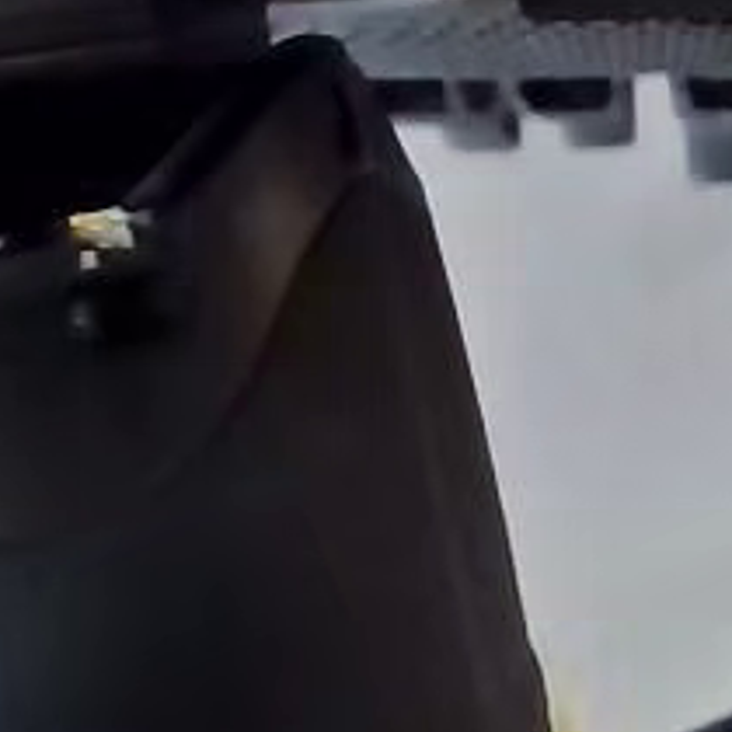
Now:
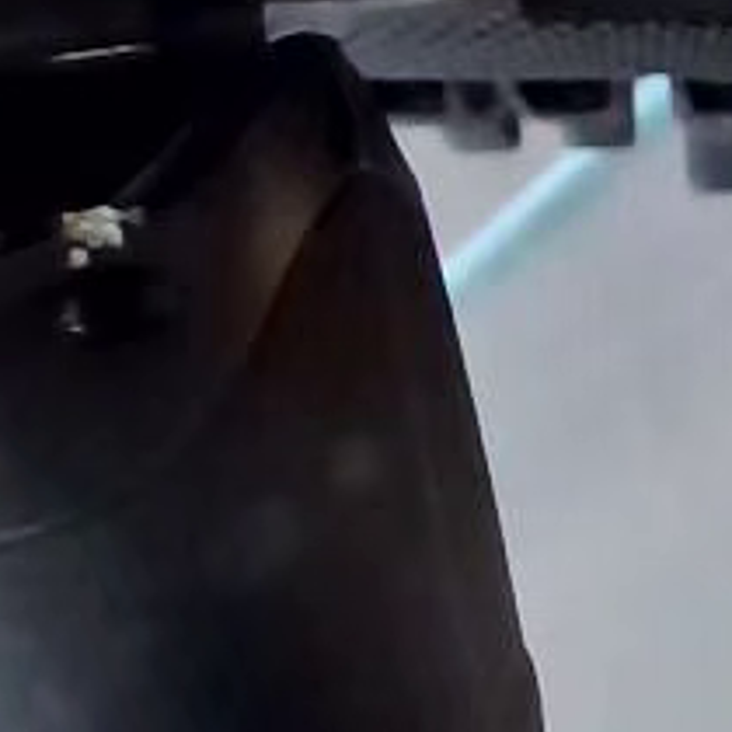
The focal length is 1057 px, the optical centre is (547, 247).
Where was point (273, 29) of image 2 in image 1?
on the gripper
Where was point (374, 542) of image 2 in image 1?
on the gripper
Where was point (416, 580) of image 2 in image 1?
on the gripper
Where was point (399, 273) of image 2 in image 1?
on the gripper
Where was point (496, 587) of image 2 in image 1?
on the gripper
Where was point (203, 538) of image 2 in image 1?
on the gripper
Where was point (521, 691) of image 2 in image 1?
on the gripper
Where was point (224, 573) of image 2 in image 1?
on the gripper
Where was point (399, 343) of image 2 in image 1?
on the gripper
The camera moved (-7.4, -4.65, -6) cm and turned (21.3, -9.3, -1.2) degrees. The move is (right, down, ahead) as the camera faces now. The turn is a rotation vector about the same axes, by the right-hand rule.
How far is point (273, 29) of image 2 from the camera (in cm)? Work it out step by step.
Match in image 1: it moves with the camera, so can't triangulate
Estimated depth ≈ 7.9 cm
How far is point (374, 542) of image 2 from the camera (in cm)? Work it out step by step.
Match in image 1: it moves with the camera, so can't triangulate
Estimated depth ≈ 7.3 cm
